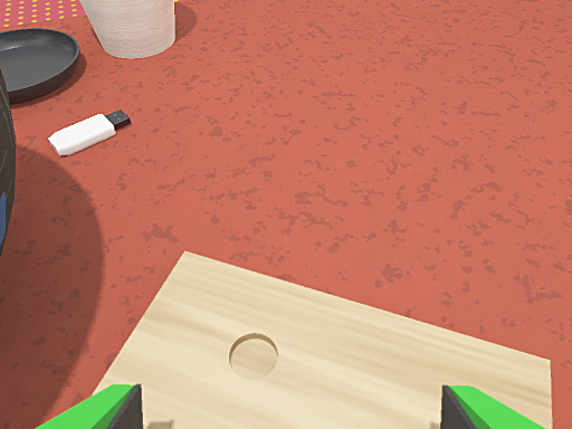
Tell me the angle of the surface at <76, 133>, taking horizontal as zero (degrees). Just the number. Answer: 2
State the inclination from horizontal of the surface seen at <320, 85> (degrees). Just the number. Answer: 0
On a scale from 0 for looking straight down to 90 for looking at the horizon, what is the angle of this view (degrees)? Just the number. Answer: 43
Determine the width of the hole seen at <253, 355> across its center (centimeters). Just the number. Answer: 1.8
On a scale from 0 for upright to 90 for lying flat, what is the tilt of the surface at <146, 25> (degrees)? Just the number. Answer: 9
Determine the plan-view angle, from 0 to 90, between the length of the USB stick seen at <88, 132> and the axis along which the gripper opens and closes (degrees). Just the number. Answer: 42
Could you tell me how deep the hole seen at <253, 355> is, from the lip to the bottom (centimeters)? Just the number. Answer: 0.5
